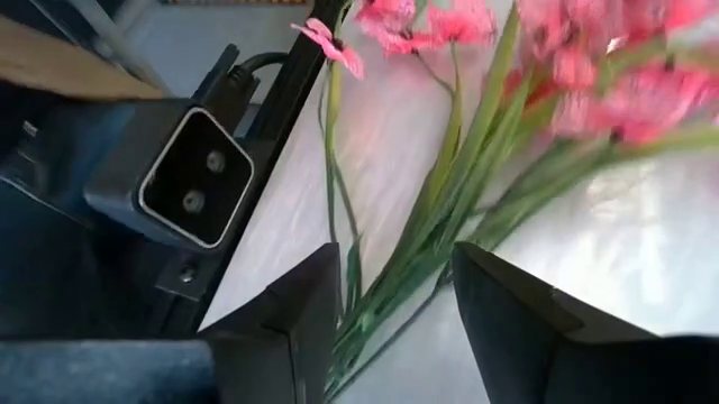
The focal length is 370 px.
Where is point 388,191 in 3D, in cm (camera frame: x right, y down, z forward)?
(1.3, -0.4, 15.6)

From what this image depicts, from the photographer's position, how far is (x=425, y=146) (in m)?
0.16

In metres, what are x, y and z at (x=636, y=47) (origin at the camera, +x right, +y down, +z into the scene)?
(0.110, -0.061, 0.142)

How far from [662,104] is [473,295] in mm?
119

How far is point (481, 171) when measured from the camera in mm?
149

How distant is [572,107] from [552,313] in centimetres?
11.2

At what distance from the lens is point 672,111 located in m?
0.14

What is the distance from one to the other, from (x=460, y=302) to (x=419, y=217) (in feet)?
0.17

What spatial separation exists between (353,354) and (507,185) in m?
0.09

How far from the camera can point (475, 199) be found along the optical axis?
0.483 feet

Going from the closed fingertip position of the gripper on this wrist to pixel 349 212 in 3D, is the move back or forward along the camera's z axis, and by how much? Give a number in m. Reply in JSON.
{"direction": "forward", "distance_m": 0.046}

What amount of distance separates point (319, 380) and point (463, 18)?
0.17m

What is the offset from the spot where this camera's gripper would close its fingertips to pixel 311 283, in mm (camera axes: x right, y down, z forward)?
(-20, -1, -32)

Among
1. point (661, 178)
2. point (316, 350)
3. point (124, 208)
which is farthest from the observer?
point (661, 178)

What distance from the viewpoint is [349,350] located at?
13.1 cm

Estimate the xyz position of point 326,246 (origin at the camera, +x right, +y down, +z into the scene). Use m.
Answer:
(-0.009, 0.013, 0.101)

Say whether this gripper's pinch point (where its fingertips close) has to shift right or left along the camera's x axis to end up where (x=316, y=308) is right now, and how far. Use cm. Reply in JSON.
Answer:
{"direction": "left", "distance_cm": 1.9}

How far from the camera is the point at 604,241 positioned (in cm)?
13.2

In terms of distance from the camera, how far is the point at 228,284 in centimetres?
14.9

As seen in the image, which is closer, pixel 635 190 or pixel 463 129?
pixel 635 190

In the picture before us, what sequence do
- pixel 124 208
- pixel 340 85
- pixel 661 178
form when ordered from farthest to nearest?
pixel 340 85, pixel 661 178, pixel 124 208

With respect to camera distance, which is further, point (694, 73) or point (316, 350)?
point (694, 73)

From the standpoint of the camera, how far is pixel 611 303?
0.12 m

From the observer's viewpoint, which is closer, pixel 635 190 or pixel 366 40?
pixel 635 190

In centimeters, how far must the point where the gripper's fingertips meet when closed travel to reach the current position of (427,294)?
3.5

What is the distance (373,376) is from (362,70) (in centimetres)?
14.3

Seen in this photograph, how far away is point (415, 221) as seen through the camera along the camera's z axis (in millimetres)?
148
